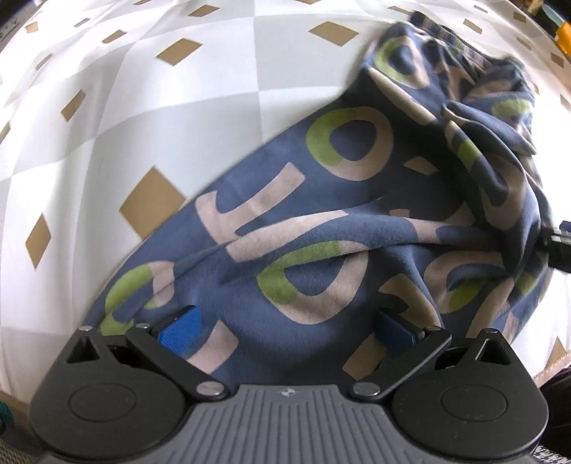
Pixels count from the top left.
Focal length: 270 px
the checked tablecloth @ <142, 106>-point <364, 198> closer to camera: point <364, 198>
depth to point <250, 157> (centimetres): 18
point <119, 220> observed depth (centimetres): 17
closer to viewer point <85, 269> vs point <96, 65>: point <85, 269>
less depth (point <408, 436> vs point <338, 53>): point <408, 436>
